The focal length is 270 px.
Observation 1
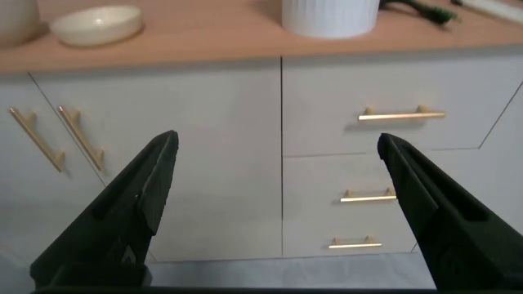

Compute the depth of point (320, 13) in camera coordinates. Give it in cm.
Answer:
approx. 35.6 cm
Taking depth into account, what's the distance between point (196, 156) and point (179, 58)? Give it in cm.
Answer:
approx. 21.9 cm
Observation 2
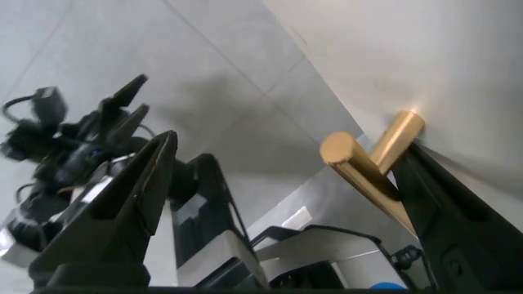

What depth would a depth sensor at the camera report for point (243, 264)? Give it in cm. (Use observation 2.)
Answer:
approx. 39.6 cm
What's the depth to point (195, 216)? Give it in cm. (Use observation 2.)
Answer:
approx. 49.7 cm
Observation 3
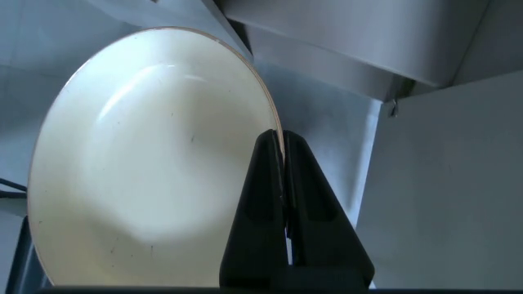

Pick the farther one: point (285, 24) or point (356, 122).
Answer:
point (356, 122)
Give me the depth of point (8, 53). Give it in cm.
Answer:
approx. 52.9 cm
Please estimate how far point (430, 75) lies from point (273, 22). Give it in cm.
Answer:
approx. 26.3 cm
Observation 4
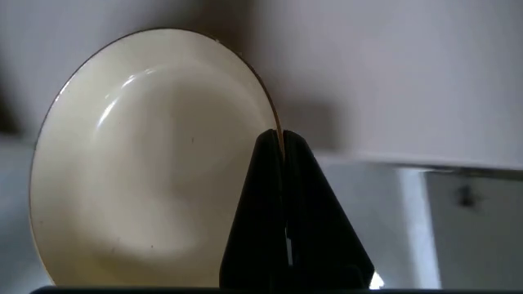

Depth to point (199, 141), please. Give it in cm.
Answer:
approx. 15.5 cm
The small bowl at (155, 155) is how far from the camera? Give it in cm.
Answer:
approx. 16.1 cm
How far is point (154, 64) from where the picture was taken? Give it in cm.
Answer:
approx. 15.6 cm
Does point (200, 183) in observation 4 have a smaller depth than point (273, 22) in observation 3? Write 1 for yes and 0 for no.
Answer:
1
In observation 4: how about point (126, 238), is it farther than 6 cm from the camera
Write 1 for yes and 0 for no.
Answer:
1
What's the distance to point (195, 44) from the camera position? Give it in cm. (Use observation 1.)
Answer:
approx. 37.9 cm
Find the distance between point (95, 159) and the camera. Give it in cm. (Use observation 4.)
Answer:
approx. 16.6 cm
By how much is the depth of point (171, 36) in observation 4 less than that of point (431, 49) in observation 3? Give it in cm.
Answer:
26.4 cm
